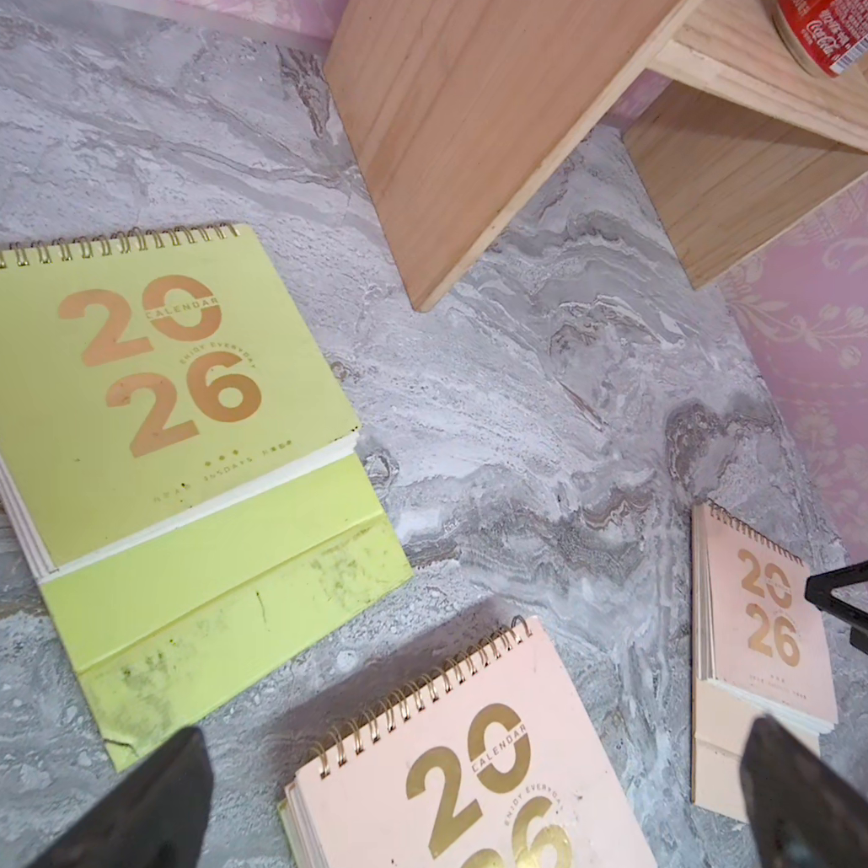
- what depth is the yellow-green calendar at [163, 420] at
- 0.267 m
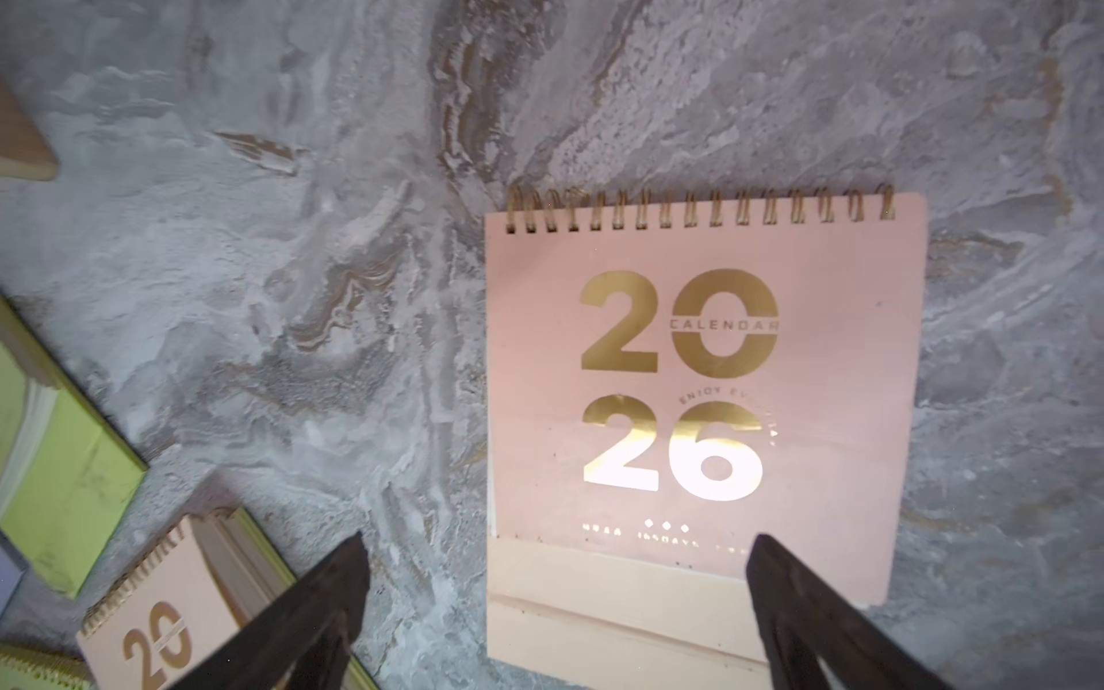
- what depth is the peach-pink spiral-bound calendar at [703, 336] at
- 0.143 m
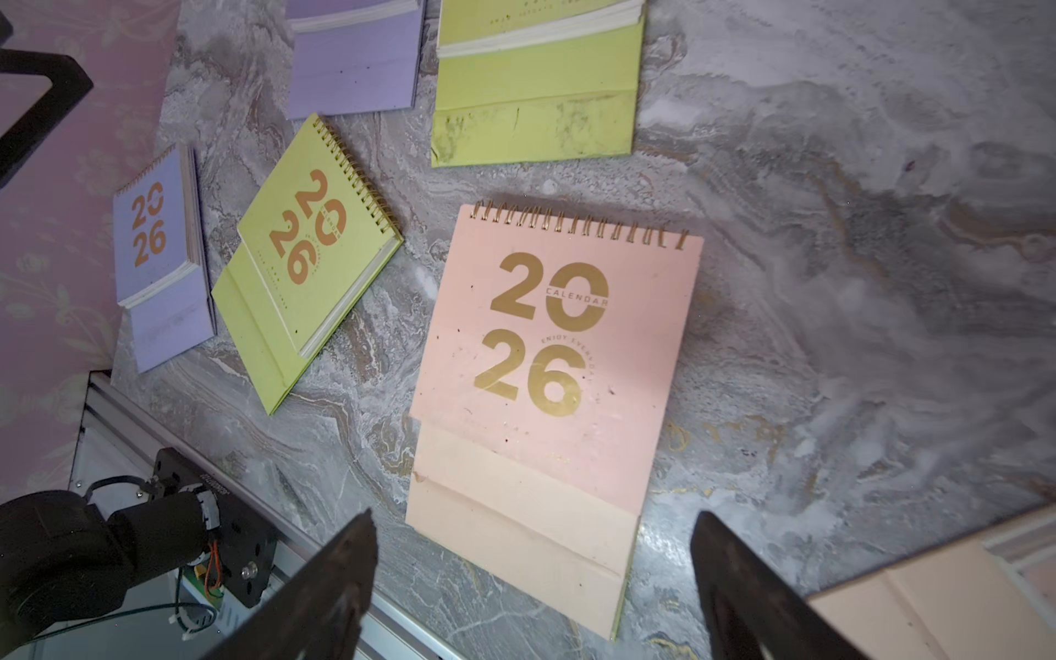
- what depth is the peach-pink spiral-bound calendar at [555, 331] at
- 0.208 m
